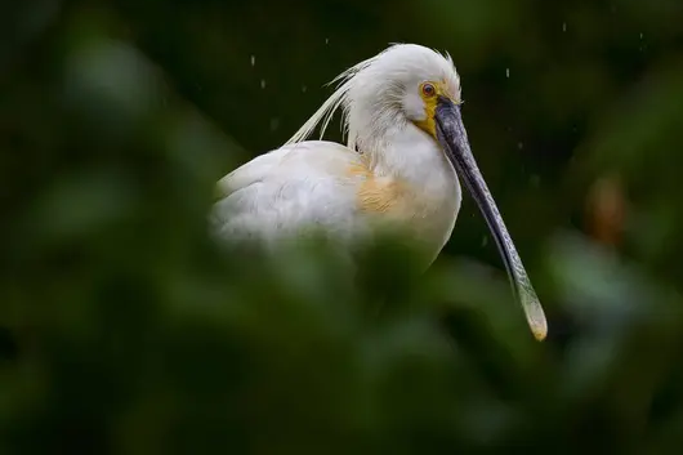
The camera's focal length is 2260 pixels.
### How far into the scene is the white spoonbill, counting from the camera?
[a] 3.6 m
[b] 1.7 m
b

